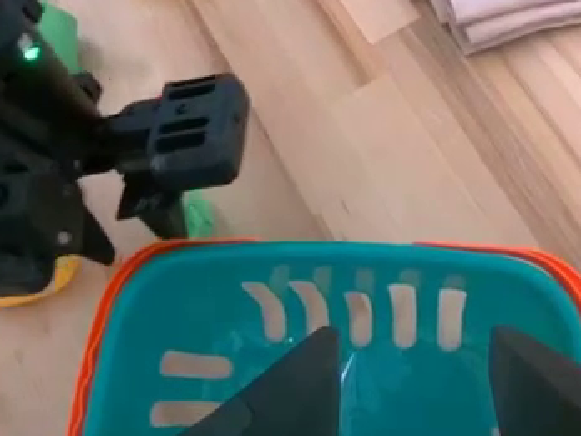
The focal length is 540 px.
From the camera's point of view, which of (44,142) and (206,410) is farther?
(206,410)

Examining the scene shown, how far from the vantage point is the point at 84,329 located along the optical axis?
36.6 cm

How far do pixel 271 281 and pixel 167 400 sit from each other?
9.3cm

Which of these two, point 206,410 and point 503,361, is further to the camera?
point 206,410

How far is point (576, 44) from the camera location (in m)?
0.34

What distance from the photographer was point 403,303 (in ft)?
1.01

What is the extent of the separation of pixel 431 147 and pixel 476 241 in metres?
0.07

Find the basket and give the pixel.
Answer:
(351, 366)

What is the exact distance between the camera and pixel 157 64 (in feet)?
1.39

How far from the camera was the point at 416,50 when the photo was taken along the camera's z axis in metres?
0.37

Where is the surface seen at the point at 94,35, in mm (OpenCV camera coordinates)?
(-146, -138, 445)

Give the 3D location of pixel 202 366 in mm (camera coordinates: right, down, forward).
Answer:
(-49, 86, 318)

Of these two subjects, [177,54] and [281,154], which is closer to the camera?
[281,154]

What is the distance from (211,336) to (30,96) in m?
0.15

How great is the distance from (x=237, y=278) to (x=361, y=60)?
0.626 ft

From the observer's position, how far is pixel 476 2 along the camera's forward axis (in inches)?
13.55

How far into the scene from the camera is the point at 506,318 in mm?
247

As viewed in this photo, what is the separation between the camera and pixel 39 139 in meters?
0.23
